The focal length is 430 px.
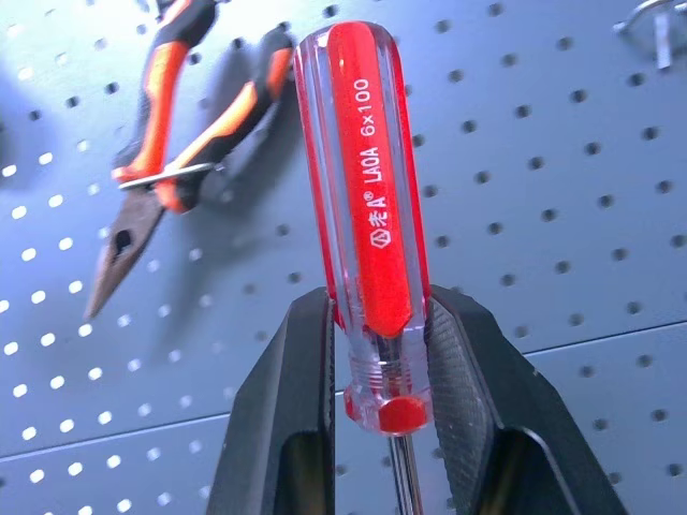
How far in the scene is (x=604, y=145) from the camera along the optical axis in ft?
0.61

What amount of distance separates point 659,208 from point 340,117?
16.9 cm

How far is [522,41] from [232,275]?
16.9cm

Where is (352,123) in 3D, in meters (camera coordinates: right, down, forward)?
(0.002, -0.029, 0.090)

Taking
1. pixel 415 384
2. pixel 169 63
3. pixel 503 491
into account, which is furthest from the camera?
pixel 169 63

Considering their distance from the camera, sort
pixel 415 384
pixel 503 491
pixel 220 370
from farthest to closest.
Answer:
pixel 220 370 > pixel 415 384 > pixel 503 491

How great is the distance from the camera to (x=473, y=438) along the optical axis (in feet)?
0.21

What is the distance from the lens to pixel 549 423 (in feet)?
0.20

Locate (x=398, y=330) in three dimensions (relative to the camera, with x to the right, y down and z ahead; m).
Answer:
(0.012, 0.016, 0.095)

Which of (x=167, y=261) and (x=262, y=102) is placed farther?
(x=167, y=261)

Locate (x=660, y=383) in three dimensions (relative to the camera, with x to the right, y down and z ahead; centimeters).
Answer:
(14.4, 5.7, 19.1)

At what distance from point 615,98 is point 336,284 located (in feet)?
0.55

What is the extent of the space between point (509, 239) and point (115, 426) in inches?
8.18

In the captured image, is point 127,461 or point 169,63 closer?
point 169,63

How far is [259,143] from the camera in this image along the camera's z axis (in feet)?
0.64

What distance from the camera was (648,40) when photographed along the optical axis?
0.597 feet

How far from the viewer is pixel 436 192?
19.2 centimetres

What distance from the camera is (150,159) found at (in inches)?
6.75

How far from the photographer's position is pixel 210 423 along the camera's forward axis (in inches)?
7.95

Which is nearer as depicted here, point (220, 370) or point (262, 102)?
point (262, 102)

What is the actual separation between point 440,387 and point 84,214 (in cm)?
19.4

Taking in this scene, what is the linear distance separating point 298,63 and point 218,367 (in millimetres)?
151

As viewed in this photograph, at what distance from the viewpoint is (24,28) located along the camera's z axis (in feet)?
0.68
